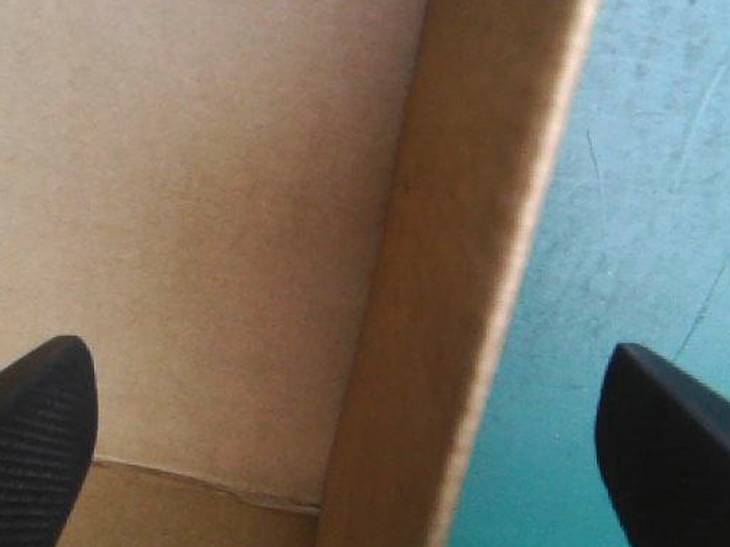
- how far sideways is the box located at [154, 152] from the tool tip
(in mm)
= 50 left
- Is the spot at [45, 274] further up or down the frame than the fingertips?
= up
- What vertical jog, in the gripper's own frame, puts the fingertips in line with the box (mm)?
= 20 up
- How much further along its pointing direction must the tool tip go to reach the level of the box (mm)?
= 75
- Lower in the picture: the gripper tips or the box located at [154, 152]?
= the gripper tips
